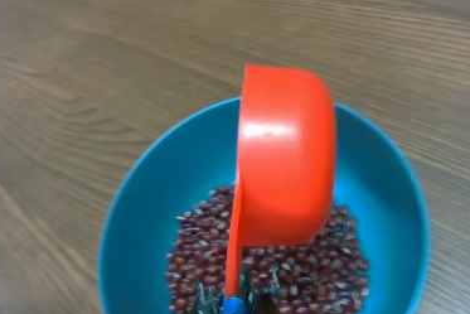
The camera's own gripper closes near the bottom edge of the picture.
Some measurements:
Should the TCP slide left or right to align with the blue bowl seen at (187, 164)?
Left, judging by the image.
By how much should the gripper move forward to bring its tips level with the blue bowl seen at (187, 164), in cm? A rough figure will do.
17 cm more.
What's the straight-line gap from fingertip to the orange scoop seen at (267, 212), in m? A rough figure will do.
It measures 0.03 m.
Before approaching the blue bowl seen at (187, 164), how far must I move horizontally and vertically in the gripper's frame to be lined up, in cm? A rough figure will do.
It's 4 cm left and 4 cm down in the gripper's frame.
